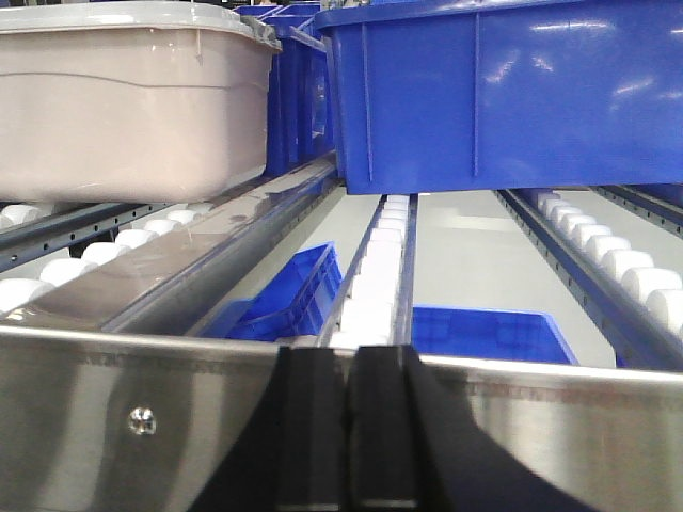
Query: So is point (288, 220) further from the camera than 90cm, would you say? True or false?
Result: false
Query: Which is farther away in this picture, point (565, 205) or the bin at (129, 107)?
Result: point (565, 205)
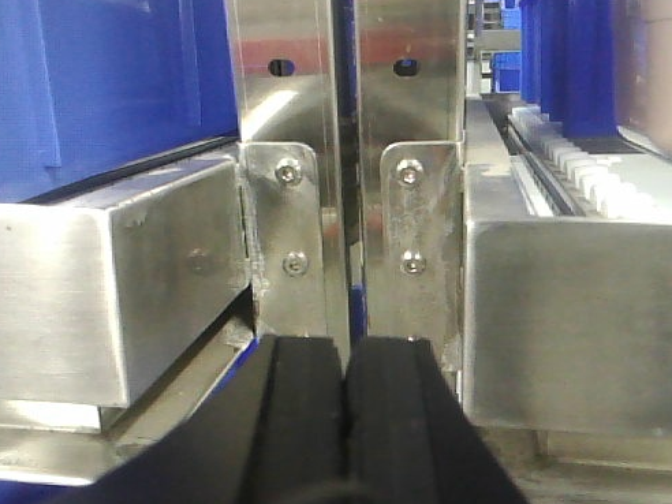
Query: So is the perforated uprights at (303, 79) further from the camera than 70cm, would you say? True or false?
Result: false
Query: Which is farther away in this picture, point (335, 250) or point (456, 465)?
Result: point (335, 250)
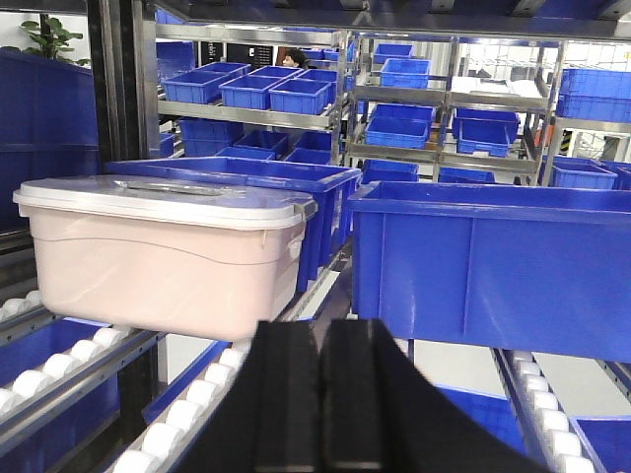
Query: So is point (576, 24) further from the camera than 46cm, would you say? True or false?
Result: true
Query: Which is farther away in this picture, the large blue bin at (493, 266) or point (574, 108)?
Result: point (574, 108)
